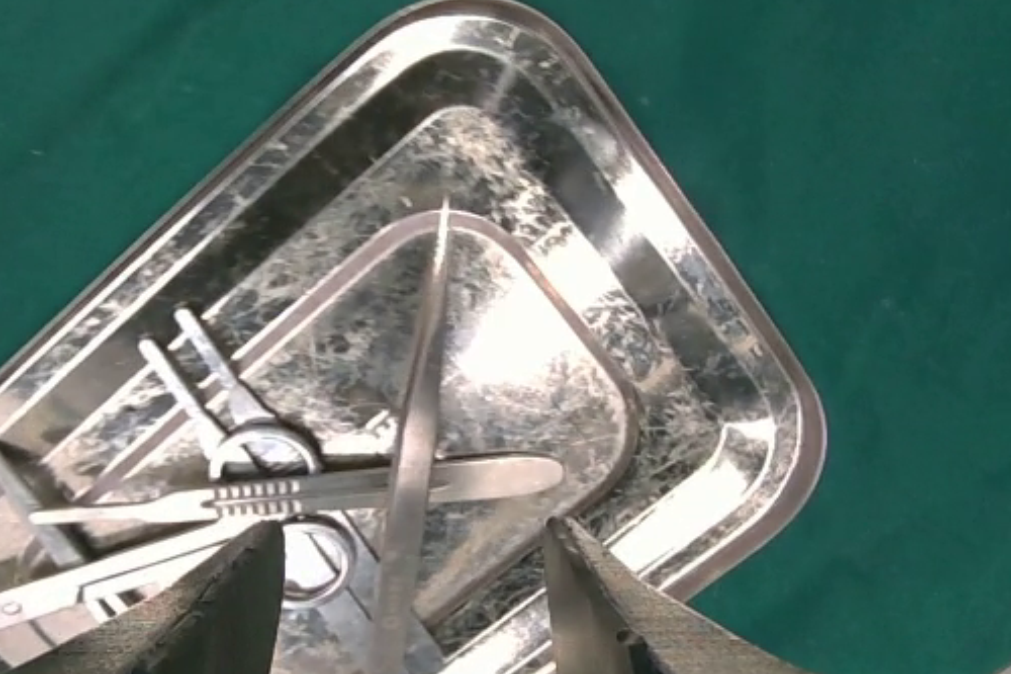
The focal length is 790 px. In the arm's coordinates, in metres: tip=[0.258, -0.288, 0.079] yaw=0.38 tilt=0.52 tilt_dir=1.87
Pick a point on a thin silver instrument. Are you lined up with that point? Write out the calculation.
Thin silver instrument: at (417, 432)
Going straight down, the gripper lands at: (415, 417)
Gap right in the picture ≈ 0.001 m
Gap up in the picture ≈ -0.004 m
Picture right, in the arm's axes = (cos(yaw), sin(yaw)) = (cos(0.38), sin(0.38)) = (0.929, 0.371)
Picture up, in the arm's axes = (-sin(yaw), cos(yaw)) = (-0.371, 0.929)
Move = gap right × picture right + gap up × picture up = 0.001 × (0.929, 0.371) + (-0.004) × (-0.371, 0.929) = (0.002, -0.003) m
Goal = tip + move = (0.258, -0.288) + (0.002, -0.003) = (0.260, -0.291) m
Length of the move = √(0.002² + (-0.003)²) = 0.004 m
Lined up (within 0.02 m)? 0.004 < 0.02, so yes
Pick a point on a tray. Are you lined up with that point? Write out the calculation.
Tray: at (652, 377)
Going straight down, the gripper lands at: (415, 417)
Gap right in the picture ≈ 0.062 m
Gap up in the picture ≈ 0.011 m
Picture right, in the arm's axes = (cos(yaw), sin(yaw)) = (cos(0.38), sin(0.38)) = (0.929, 0.371)
Picture up, in the arm's axes = (-sin(yaw), cos(yaw)) = (-0.371, 0.929)
Move = gap right × picture right + gap up × picture up = 0.062 × (0.929, 0.371) + 0.011 × (-0.371, 0.929) = (0.054, 0.033) m
Goal = tip + move = (0.258, -0.288) + (0.054, 0.033) = (0.312, -0.255) m
Length of the move = √(0.054² + 0.033²) = 0.063 m
Lined up (within 0.02 m)? 0.063 ≥ 0.02, so no
